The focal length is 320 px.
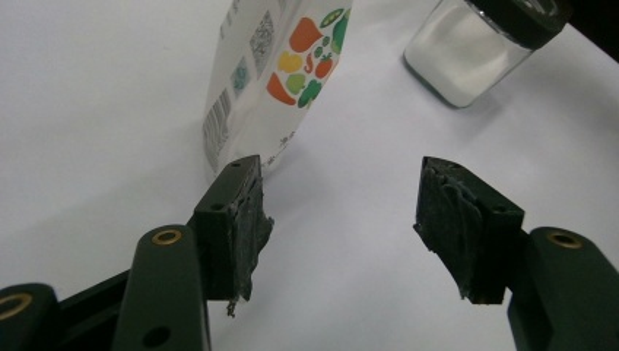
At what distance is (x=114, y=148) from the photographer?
0.150 m

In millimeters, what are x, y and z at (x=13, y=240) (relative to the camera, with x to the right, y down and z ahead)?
(-112, 25, 120)

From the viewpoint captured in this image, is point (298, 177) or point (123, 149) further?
point (298, 177)

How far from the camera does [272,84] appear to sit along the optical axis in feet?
0.377

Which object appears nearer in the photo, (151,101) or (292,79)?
(292,79)

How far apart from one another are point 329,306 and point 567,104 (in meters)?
0.348

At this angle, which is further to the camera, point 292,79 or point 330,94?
point 330,94

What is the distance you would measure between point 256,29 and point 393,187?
125 millimetres

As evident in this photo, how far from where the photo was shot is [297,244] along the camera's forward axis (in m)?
0.157

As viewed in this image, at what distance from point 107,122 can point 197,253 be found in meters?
0.124

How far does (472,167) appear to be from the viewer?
231mm

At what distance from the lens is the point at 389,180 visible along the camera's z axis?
0.649ft

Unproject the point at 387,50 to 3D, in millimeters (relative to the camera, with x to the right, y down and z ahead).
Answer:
(66, -105, 266)

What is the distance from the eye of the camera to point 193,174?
0.157 metres

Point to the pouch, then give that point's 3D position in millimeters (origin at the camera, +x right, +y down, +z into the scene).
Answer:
[273,81], at (-13, -34, 114)

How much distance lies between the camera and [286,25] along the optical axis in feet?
0.337

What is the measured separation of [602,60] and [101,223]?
0.593m

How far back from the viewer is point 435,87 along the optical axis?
25.1 centimetres
